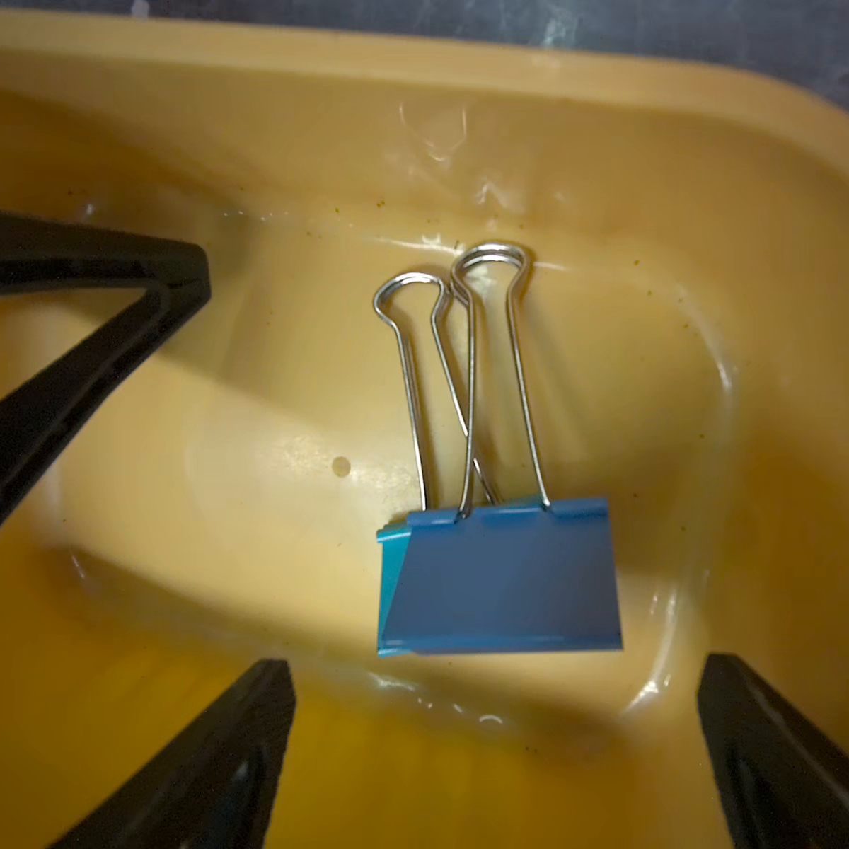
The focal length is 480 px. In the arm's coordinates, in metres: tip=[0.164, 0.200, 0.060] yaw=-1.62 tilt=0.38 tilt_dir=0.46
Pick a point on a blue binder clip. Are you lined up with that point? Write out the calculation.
Blue binder clip: pixel (503, 580)
Going straight down, the gripper lands at: (524, 576)
Offset right in the picture ~ -0.002 m
Offset up in the picture ~ 0.009 m
Picture right, in the arm's axes = (cos(yaw), sin(yaw)) = (cos(-1.62), sin(-1.62)) = (-0.049, -0.999)
Picture up, in the arm's axes = (-sin(yaw), cos(yaw)) = (0.999, -0.049)
Move = offset right * picture right + offset up * picture up = -0.002 * (-0.049, -0.999) + 0.009 * (0.999, -0.049) = (0.009, 0.002) m
New position = tip + move = (0.164, 0.200) + (0.009, 0.002) = (0.173, 0.202) m
Distance to move = sqrt(0.009**2 + 0.002**2) = 0.009 m
Lined up (within 0.02 m)? 0.009 < 0.02, so yes
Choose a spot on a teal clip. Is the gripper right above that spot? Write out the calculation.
Teal clip: pixel (390, 580)
Going straight down, the gripper lands at: (524, 576)
Offset right in the picture ~ -0.035 m
Offset up in the picture ~ 0.004 m
Picture right, in the arm's axes = (cos(yaw), sin(yaw)) = (cos(-1.62), sin(-1.62)) = (-0.049, -0.999)
Picture up, in the arm's axes = (-sin(yaw), cos(yaw)) = (0.999, -0.049)
Move = offset right * picture right + offset up * picture up = -0.035 * (-0.049, -0.999) + 0.004 * (0.999, -0.049) = (0.006, 0.035) m
New position = tip + move = (0.164, 0.200) + (0.006, 0.035) = (0.170, 0.235) m
Distance to move = sqrt(0.006**2 + 0.035**2) = 0.036 m
Lined up (within 0.02 m)? 0.036 >= 0.02, so no
